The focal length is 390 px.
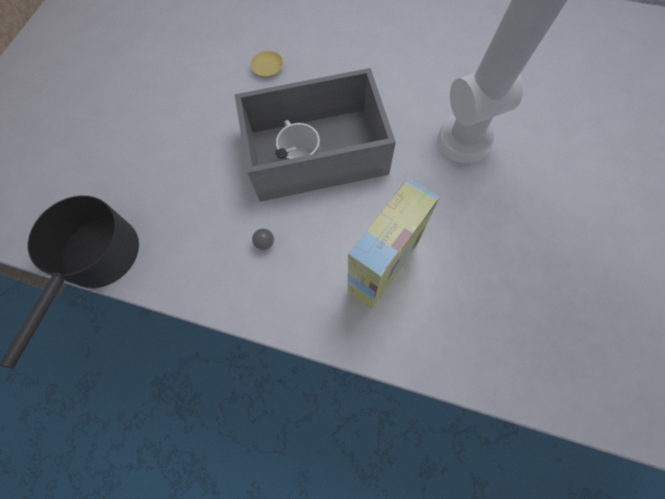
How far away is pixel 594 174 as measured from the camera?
0.87 meters

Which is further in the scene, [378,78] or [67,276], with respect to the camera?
[378,78]

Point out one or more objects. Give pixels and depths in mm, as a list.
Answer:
- bowl (267, 63): 1009 mm
- pot (72, 250): 834 mm
- ball (263, 239): 787 mm
- box (389, 242): 588 mm

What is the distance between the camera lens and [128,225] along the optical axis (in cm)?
81.5

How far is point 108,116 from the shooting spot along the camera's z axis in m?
0.97

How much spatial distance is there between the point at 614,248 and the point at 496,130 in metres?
0.36

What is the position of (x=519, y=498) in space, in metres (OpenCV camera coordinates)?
(0.578, 0.768, 1.193)

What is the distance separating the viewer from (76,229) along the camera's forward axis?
850 mm

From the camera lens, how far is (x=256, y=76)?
39.39 inches

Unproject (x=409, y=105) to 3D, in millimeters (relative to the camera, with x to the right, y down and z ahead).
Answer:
(189, -355, 952)

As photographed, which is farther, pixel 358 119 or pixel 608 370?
pixel 358 119

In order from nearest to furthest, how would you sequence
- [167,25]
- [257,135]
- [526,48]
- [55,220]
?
[526,48]
[55,220]
[257,135]
[167,25]

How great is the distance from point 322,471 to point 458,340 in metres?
0.78

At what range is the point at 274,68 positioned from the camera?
1.00 metres

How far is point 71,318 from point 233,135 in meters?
1.04

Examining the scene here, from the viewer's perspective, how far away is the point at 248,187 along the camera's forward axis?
882 mm

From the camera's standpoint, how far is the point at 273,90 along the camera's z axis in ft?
2.72

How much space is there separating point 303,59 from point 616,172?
797 mm
